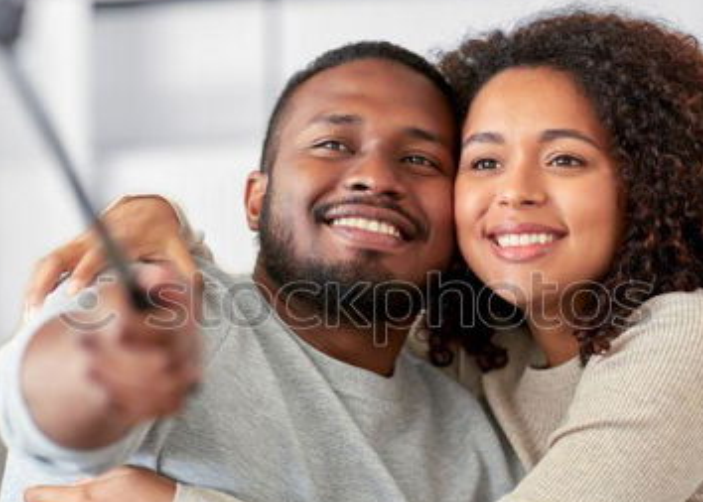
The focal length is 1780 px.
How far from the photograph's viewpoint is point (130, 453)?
1.34m

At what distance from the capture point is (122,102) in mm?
3395

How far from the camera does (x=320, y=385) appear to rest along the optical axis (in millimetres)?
1535

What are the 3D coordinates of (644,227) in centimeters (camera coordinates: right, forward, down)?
(25, 153, -2)

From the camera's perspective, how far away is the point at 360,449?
4.97 ft

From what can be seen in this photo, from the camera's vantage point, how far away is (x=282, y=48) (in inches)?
133

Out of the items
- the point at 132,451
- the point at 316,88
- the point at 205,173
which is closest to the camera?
the point at 132,451

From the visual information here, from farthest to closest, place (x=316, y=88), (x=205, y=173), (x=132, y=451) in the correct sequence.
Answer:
(x=205, y=173), (x=316, y=88), (x=132, y=451)

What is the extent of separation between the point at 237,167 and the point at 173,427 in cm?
188

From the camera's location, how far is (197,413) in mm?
1457

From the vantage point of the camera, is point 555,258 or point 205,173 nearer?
point 555,258

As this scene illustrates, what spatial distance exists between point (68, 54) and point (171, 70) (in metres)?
0.25

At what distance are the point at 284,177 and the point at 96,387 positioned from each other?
19.7 inches

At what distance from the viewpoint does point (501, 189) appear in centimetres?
153

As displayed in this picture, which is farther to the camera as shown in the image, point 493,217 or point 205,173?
point 205,173

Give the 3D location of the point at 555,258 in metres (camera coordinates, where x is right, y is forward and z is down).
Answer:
(0.18, 1.53, 0.01)

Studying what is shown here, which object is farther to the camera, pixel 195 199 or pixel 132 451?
pixel 195 199

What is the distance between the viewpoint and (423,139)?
1.62 meters

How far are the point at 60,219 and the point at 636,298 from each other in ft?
6.51

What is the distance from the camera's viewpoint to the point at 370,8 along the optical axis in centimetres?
345

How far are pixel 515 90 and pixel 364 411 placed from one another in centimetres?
31

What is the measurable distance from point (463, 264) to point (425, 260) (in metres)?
0.11

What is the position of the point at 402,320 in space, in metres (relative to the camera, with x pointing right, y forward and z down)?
(0.05, 1.61, 0.06)
